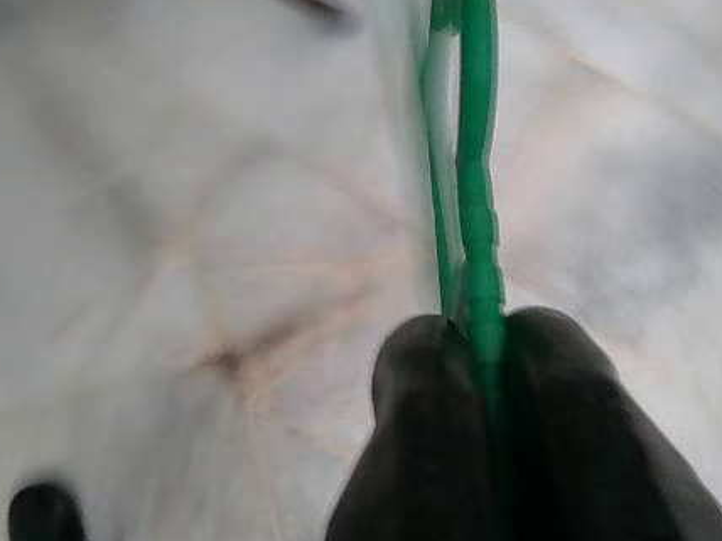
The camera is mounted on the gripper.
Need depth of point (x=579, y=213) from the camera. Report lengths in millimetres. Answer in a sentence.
The distance between the lens and point (x=579, y=213) is 686 mm.
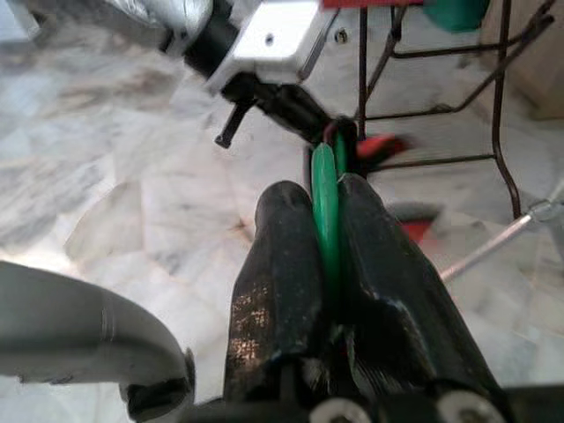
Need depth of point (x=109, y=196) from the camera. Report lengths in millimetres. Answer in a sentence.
The distance between the lens and point (x=109, y=196) is 1188 mm.
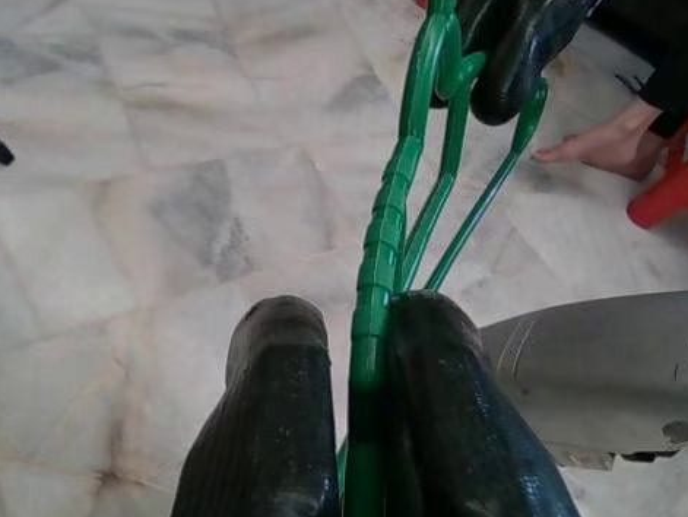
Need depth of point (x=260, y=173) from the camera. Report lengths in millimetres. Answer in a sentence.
The distance between the lens and point (x=260, y=173) is 1132 mm.
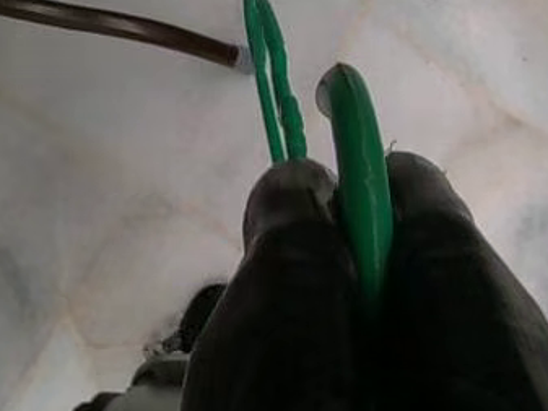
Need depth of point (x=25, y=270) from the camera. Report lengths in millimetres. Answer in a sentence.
The distance between the lens and point (x=25, y=270) is 647 mm.
